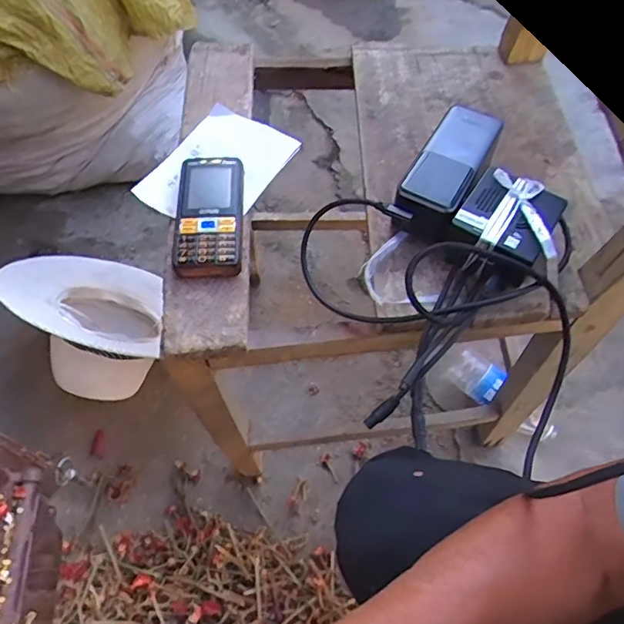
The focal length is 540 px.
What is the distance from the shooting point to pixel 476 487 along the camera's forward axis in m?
0.39

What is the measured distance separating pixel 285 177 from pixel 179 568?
0.69 m

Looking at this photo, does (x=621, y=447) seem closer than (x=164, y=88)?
Yes

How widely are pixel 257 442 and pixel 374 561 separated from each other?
32.0cm

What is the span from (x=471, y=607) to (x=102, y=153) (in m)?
0.97

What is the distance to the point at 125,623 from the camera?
647 mm

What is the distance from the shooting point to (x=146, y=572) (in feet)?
2.36

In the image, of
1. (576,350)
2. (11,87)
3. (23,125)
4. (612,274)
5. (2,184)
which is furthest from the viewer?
(2,184)

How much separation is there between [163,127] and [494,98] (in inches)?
27.54

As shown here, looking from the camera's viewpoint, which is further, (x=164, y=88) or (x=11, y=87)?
(x=164, y=88)

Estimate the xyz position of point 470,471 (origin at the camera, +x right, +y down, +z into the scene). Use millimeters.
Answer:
(120, 121, 412)

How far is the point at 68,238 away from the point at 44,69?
0.34 metres

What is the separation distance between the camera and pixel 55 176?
3.404ft

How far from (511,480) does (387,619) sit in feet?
0.62

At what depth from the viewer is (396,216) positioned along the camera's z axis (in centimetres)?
45.3

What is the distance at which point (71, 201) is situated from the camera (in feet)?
3.52

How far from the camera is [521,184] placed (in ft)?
1.42

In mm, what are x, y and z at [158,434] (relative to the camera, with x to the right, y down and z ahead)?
(-239, 191, 846)

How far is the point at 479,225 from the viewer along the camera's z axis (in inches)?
16.73

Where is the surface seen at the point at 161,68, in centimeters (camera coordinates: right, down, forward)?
(-28.3, -45.7, 102.1)

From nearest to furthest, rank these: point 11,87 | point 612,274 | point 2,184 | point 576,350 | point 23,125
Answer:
point 612,274
point 576,350
point 11,87
point 23,125
point 2,184

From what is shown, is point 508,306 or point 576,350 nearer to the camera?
point 508,306

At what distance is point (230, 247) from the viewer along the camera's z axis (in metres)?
0.46
